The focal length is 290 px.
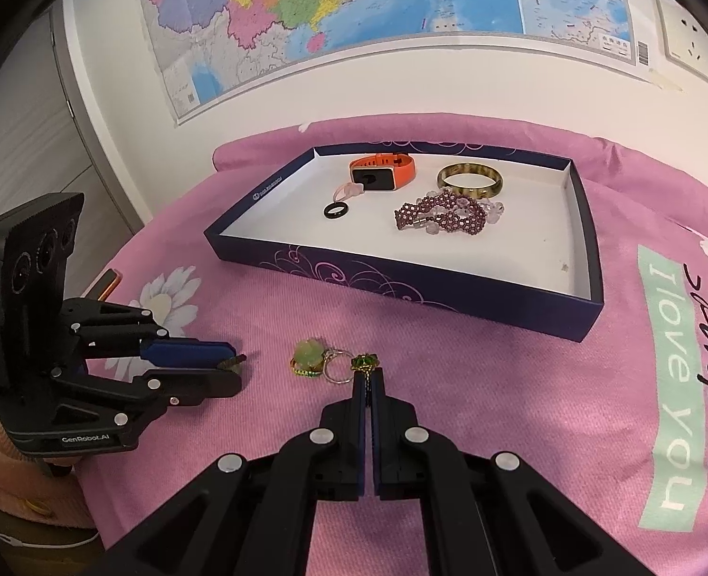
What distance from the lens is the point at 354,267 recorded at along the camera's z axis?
0.553 ft

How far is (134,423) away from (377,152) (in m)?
0.33

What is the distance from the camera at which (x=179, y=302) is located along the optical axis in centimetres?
22.9

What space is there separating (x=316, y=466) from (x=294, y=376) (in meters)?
0.09

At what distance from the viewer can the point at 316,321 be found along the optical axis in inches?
6.88

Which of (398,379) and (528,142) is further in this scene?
(528,142)

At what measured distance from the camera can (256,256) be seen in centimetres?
21.9

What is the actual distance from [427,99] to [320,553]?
1.432 feet

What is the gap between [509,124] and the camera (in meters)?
0.27

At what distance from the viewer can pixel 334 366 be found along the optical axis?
0.15 metres

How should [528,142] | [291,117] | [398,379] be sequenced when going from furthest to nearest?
[291,117] → [528,142] → [398,379]

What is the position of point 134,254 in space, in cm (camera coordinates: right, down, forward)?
(-33.9, -5.8, 35.5)

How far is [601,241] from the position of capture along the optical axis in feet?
0.53

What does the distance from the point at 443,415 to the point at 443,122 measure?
13.10 inches

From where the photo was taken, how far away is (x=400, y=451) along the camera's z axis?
0.07 meters

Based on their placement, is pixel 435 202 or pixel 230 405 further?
pixel 435 202

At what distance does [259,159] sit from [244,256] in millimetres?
356

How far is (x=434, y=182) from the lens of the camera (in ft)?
0.85

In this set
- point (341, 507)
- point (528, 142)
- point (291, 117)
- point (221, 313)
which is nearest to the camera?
point (341, 507)

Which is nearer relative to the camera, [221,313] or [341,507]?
[341,507]

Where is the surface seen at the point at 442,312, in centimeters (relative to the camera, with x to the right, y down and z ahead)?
(5.0, 1.3, 15.7)

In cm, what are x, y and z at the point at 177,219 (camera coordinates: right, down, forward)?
(-27.8, -11.1, 39.0)

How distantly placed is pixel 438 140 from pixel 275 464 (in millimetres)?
369
